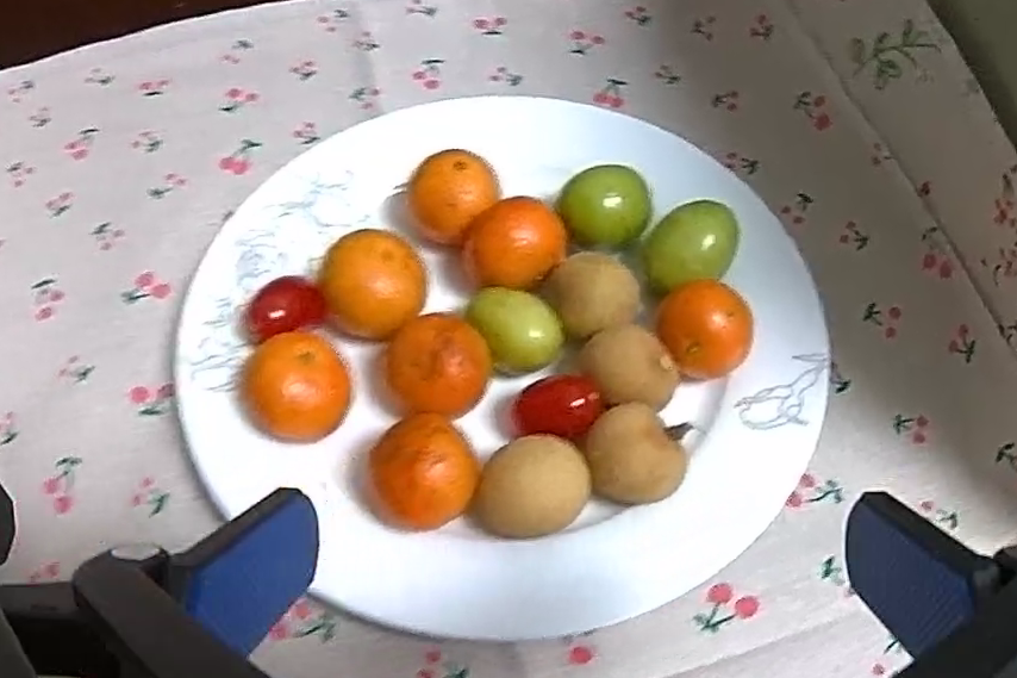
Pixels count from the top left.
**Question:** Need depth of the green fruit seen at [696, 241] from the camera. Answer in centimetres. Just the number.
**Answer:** 27.9

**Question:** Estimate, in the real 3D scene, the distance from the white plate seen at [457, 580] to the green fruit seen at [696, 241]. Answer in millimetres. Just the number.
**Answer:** 127

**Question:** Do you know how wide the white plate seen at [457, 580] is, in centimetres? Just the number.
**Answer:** 20.3

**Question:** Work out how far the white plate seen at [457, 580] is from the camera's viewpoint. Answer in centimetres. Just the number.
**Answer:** 22.6

